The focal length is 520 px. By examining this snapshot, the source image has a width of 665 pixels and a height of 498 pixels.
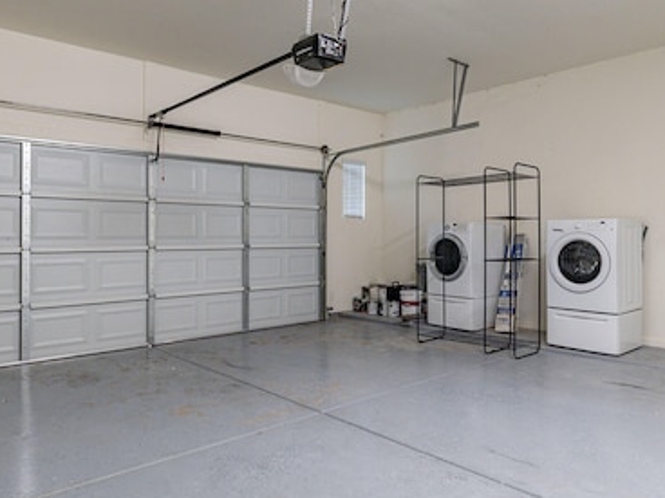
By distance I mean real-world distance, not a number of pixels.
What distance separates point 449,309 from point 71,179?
4364 mm

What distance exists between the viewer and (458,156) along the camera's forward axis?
23.3 ft

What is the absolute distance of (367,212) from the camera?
797cm

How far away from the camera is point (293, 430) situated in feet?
10.6

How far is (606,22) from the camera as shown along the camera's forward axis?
14.8 ft

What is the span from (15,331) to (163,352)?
1.36m

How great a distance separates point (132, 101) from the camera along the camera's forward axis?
221 inches

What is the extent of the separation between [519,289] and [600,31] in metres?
3.05

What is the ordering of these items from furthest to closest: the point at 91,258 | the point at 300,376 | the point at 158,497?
the point at 91,258 → the point at 300,376 → the point at 158,497

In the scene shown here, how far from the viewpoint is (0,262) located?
484 centimetres

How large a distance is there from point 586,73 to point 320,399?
185 inches

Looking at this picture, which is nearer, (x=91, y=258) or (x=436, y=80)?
(x=91, y=258)

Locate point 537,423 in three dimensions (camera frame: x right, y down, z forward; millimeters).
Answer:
(1302, 1096, 3296)

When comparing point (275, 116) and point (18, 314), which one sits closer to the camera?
point (18, 314)

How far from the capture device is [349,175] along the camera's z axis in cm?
784

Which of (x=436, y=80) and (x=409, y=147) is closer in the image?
(x=436, y=80)

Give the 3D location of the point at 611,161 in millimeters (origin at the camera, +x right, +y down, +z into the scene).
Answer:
(3078, -973, 5574)

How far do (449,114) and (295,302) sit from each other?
342cm

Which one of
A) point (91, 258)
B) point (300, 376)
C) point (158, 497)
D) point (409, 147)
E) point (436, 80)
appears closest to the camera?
point (158, 497)

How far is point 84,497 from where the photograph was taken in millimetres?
2428

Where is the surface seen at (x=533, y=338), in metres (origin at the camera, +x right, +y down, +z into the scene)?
(2.33, 1.02, 5.96)

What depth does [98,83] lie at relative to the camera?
539 cm

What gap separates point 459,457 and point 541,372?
2.03m
